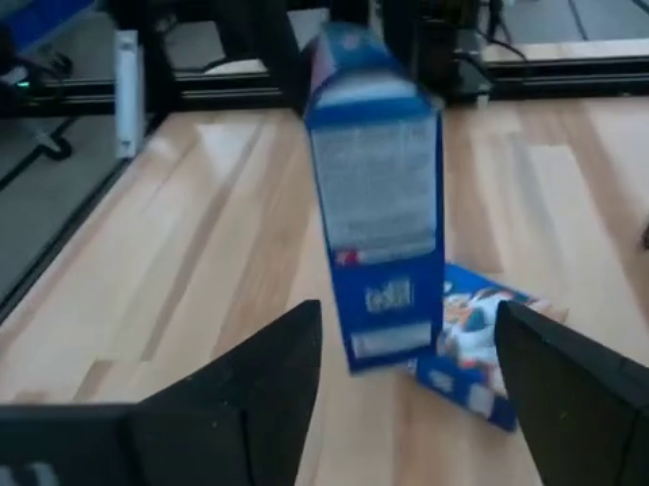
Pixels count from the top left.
[request] the depth at point (484, 254) in cm? Leave out the unit.
[reply] 35.5
[request] which one is more distant point (556, 51) or point (569, 416)
[reply] point (556, 51)
[request] Quick one: point (505, 186) nearer the lens than point (288, 174)?
[reply] Yes
[request] Which one's nearer, point (368, 451) or point (323, 61)?
[reply] point (323, 61)
[request] Using depth, how far is point (323, 61) from point (505, 186) in cm? Leave out the unit.
[reply] 32.7
[request] What distance is there between point (556, 51) and point (569, 416) in cm? Leave out the unit.
[reply] 68.1
